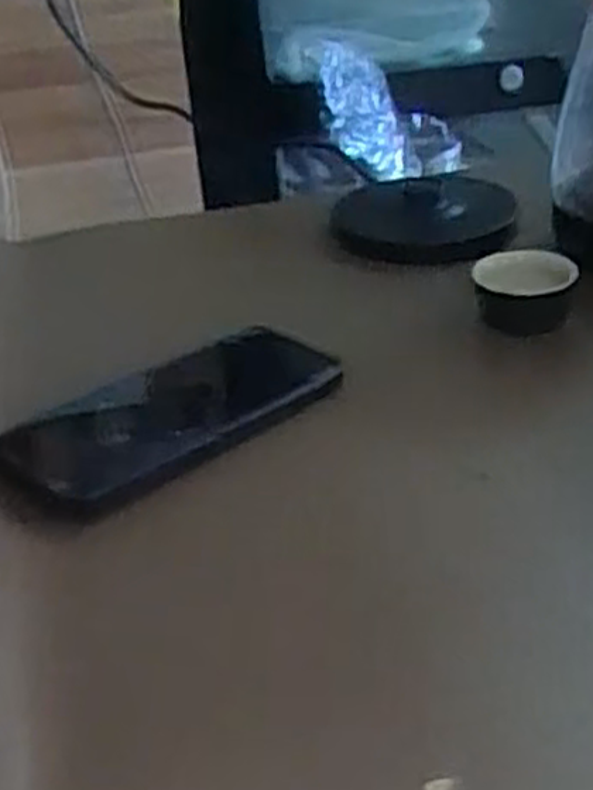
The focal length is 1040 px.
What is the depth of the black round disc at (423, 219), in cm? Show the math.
Opposite edges: (330, 231), (518, 209)
Physical size: about 13.1 cm
Size in the image = sqrt((518 - 330)^2 + (231 - 209)^2) = 189 px
Depth = focal length * physical size / size in the image = 1040 * 13.1 / 189 = 72.1 cm
